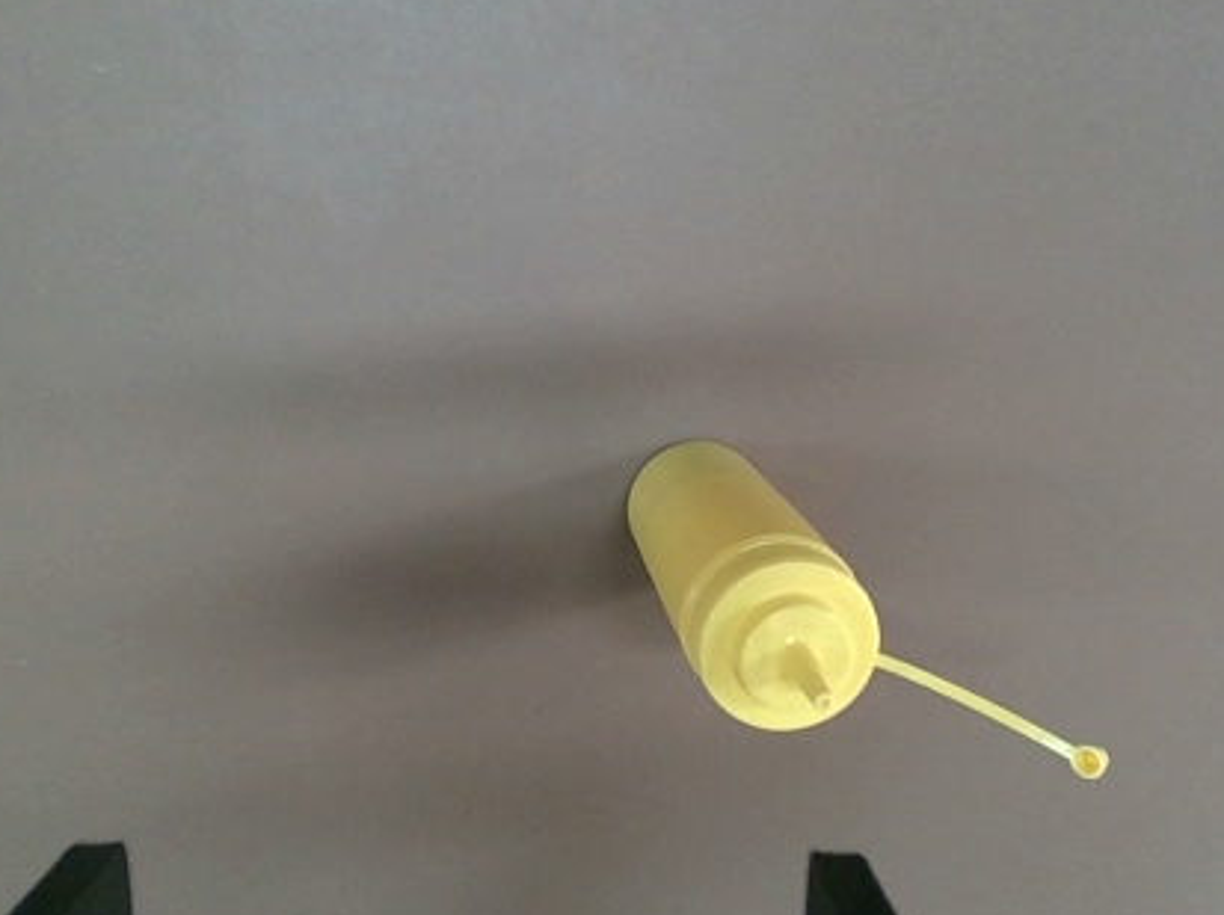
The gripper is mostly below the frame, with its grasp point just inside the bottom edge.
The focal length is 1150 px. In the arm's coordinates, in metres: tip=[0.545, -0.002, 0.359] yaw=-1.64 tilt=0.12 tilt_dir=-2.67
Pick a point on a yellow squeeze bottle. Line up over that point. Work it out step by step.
Yellow squeeze bottle: pixel (775, 623)
Where the gripper would land: (472, 421)
Gap right in the picture ≈ 0.093 m
Gap up in the picture ≈ -0.034 m
Picture right, in the arm's axes = (cos(yaw), sin(yaw)) = (cos(-1.64), sin(-1.64)) = (-0.069, -0.998)
Picture up, in the arm's axes = (-sin(yaw), cos(yaw)) = (0.998, -0.069)
Move = gap right * picture right + gap up * picture up = 0.093 * (-0.069, -0.998) + (-0.034) * (0.998, -0.069) = (-0.040, -0.090) m
Goal = tip + move = (0.545, -0.002) + (-0.040, -0.090) = (0.505, -0.092) m
Distance to move = sqrt((-0.040)^2 + (-0.090)^2) = 0.098 m
Lined up before moving (within 0.02 m)? 0.098 >= 0.02, so no
